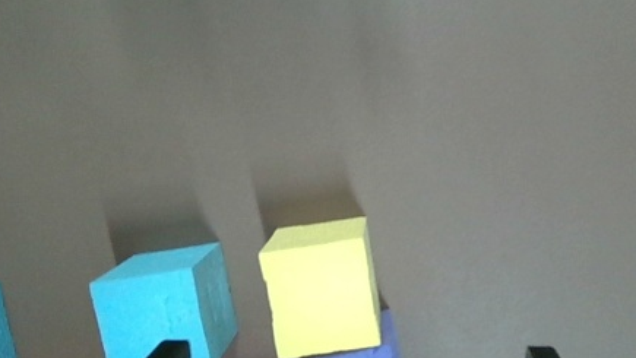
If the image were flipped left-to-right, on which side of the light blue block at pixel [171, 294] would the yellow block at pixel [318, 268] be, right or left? left
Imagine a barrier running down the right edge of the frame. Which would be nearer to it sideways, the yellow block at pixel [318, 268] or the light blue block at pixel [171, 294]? the yellow block
